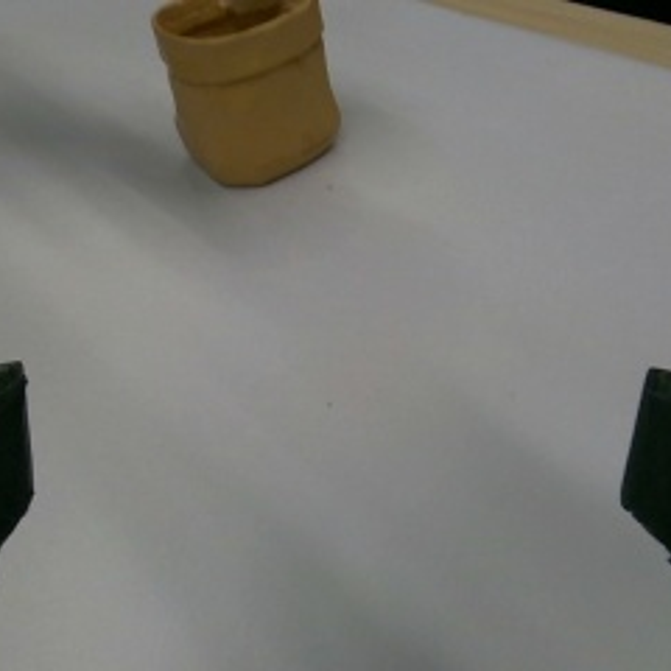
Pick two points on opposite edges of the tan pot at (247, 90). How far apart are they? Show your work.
Physical size ≈ 7.4 cm
Edge pixels: (173, 101), (327, 74)
Apparent size = √((327 - 173)² + (101 - 74)²) = 156 px
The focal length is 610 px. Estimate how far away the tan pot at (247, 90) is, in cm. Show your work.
Distance = focal length · physical size / apparent size = 610 · 7.4 / 156 = 28.9 cm
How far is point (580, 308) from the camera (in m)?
0.233
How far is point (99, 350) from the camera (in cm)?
25.4
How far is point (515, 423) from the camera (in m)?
0.207
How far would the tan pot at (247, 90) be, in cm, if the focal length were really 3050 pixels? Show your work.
Distance = focal length · physical size / apparent size = 3050 · 7.4 / 156 = 144.7 cm
